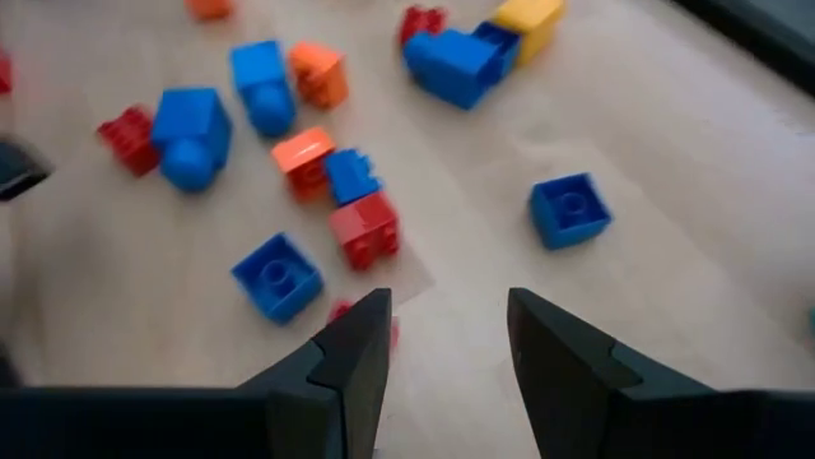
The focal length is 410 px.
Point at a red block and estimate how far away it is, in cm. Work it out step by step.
Pixel: (125, 131)
Endpoints: (115, 155), (150, 129)
Apparent span = √((150 − 115)² + (155 − 129)²) = 44 px
Physical span ≈ 2.6 cm
Distance = focal length × physical span / apparent span = 410 × 2.6 / 44 = 24.2 cm
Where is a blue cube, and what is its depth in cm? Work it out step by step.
Pixel: (567, 208)
Endpoints: (535, 225), (597, 194)
Apparent span = √((597 − 535)² + (225 − 194)²) = 69 px
Physical span ≈ 3.6 cm
Distance = focal length × physical span / apparent span = 410 × 3.6 / 69 = 21.4 cm
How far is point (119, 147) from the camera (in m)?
0.241
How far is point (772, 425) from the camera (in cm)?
3.6
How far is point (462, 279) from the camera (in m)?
0.223
